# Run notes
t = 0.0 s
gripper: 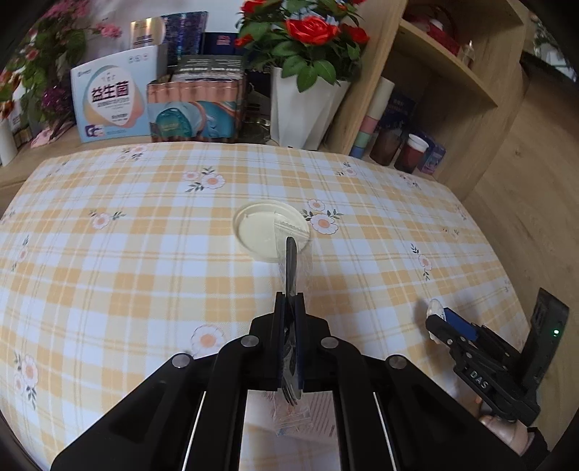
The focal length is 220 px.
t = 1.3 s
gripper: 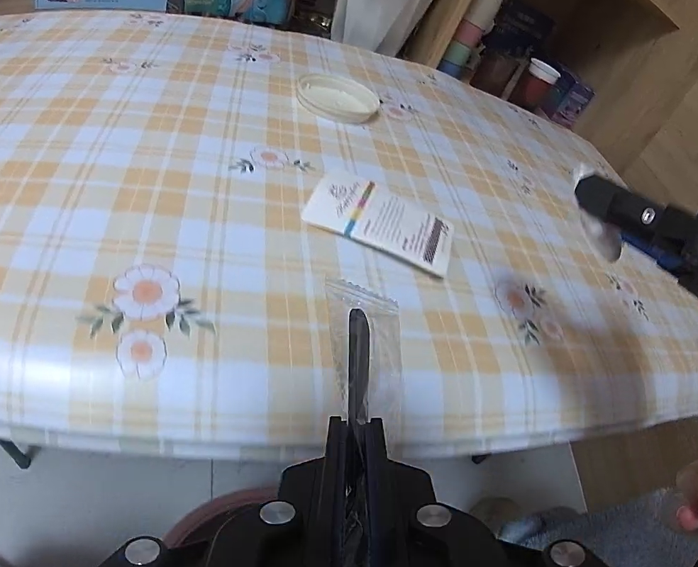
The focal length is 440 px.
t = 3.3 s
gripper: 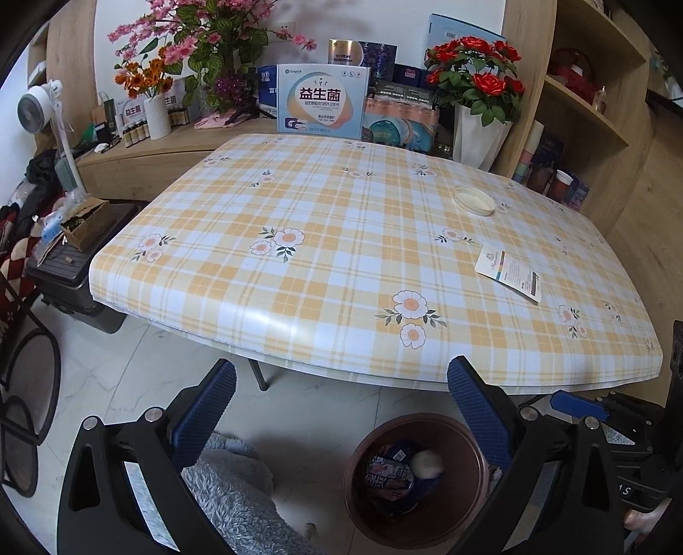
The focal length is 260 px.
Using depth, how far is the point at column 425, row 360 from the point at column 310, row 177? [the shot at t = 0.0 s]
Estimated: 32.7cm.
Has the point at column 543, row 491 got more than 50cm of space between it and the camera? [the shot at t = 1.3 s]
Yes.
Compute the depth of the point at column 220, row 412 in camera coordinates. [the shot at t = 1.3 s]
Close to 20.4cm.
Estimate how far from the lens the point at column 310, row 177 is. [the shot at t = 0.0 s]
37.2cm.
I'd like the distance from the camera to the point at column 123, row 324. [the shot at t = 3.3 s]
Maybe 71.5cm.
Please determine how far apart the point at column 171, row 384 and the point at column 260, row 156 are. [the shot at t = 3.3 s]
I'd say 66.8cm.
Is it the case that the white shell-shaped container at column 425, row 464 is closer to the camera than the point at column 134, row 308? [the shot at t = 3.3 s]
No.
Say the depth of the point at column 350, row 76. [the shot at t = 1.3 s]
I'd estimate 51.2cm.
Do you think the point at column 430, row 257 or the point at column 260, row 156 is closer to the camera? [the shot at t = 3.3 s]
The nearer one is the point at column 430, row 257.
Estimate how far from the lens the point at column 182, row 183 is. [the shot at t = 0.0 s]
It's 29.5cm away.
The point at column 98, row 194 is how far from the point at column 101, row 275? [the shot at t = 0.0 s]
My estimate is 15.4cm.
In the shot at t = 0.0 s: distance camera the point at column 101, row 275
Around 17.7cm.
